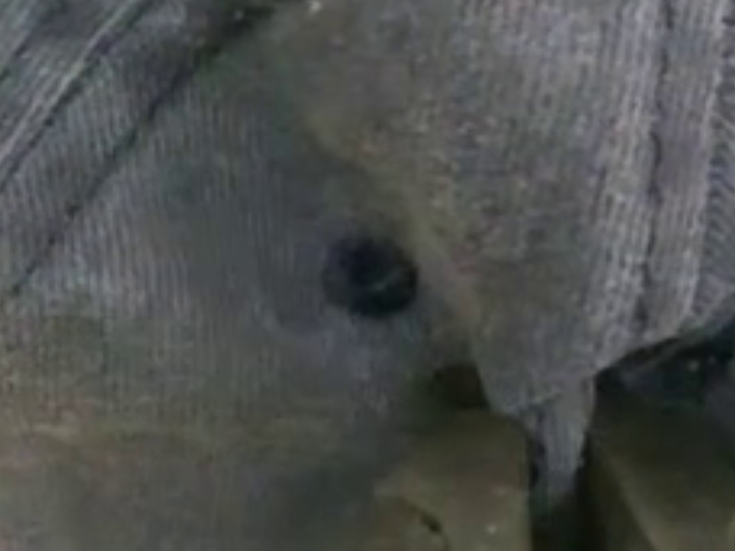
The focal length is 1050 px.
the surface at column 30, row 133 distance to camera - 8.8 cm.
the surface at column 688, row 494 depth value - 7.6 cm.
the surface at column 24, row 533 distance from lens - 10.9 cm.
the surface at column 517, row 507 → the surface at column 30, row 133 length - 4.9 cm.
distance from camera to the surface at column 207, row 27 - 8.6 cm.
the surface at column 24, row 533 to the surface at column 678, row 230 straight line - 7.1 cm.
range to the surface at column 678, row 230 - 8.3 cm.
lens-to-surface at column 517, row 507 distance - 7.5 cm.
